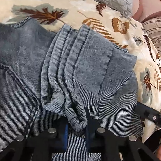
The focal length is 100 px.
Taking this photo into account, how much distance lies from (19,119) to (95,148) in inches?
3.20

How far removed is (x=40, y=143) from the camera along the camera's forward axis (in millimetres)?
60

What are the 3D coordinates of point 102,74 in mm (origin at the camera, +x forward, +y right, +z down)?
(157, 34, -10)

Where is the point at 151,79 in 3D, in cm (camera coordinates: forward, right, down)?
(33.3, 27.4, -0.7)

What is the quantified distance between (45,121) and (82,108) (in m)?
0.045

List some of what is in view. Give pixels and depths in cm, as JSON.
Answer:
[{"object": "stacked leg hems", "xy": [68, 72], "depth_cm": 12.7}, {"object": "leaf-patterned bedspread", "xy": [75, 12], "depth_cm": 26.5}]

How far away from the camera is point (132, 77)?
0.185 meters

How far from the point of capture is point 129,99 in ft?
0.549

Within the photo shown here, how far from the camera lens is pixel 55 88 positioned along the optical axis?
113 mm

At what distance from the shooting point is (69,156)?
10.0cm

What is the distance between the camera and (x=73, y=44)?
5.67 inches

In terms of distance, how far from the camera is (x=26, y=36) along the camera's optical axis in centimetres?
12.4

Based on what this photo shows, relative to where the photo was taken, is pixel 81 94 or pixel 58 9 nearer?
pixel 81 94

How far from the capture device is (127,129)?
0.150 meters

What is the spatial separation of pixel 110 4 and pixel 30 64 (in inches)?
21.08

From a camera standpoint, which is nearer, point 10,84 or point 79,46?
point 10,84

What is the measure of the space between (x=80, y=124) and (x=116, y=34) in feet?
1.124

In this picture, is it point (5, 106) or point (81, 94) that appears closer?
point (5, 106)
